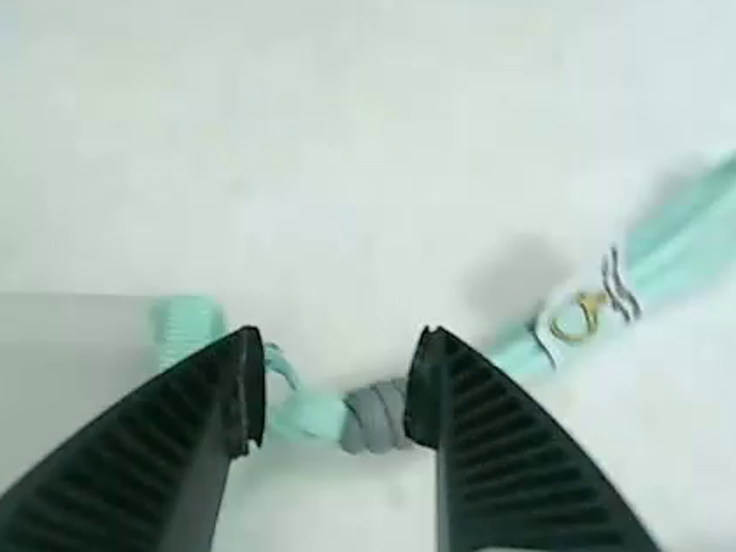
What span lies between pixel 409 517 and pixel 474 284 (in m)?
0.075

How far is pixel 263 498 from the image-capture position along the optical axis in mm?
228

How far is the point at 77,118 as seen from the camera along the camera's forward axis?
0.901 feet

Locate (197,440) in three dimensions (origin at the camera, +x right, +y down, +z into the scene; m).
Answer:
(-0.023, 0.023, 0.108)

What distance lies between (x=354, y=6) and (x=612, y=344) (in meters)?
0.162

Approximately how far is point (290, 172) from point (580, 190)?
0.328 ft

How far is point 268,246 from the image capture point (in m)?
0.258

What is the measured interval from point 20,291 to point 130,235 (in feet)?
0.126

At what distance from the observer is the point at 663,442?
0.237 m

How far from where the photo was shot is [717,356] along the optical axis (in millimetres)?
249

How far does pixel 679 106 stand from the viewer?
293 mm

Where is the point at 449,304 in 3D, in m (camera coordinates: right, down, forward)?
(0.026, 0.009, 0.254)

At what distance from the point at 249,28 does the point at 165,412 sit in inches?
8.71

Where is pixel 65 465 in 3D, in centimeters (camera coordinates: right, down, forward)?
(-3.7, 2.3, 9.7)

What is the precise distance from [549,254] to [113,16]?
0.611 feet

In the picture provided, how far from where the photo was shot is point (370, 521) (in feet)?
0.741

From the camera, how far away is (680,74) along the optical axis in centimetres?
30.0

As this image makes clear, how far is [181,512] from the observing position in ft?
0.321
